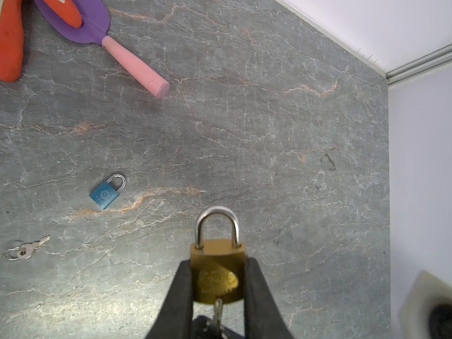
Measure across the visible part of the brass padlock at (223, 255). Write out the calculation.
Real span ≈ 2.4 cm
Edge pixels: (190, 253), (246, 257)
Apparent span = √((246 - 190)² + (257 - 253)²) = 56 px
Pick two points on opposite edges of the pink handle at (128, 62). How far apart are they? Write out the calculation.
Real span ≈ 10.7 cm
Edge pixels: (102, 40), (166, 93)
Apparent span = √((166 - 102)² + (93 - 40)²) = 83 px
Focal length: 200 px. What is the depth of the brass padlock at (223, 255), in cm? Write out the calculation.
Depth = focal length · real span / apparent span = 200 · 2.4 / 56 = 8.6 cm
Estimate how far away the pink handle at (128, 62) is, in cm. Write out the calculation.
Depth = focal length · real span / apparent span = 200 · 10.7 / 83 = 25.8 cm
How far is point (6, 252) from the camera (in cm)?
21.3
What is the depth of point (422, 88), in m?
0.533
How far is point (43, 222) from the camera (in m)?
0.229
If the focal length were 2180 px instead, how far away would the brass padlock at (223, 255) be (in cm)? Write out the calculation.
Depth = focal length · real span / apparent span = 2180 · 2.4 / 56 = 93.4 cm
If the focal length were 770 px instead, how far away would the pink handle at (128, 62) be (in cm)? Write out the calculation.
Depth = focal length · real span / apparent span = 770 · 10.7 / 83 = 99.3 cm
